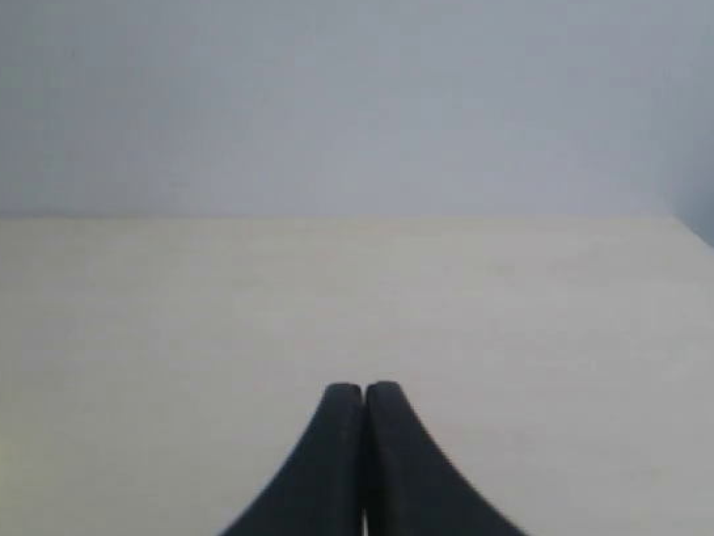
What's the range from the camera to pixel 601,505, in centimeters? Looks like 36.4 centimeters.
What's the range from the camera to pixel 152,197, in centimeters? Looks like 67.3 centimeters.
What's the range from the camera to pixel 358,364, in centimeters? Looks like 46.5 centimeters.
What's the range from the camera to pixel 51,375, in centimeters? Looks like 44.8 centimeters.
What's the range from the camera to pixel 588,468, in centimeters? Looks like 38.6 centimeters.
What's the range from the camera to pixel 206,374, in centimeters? Looks like 45.3 centimeters.
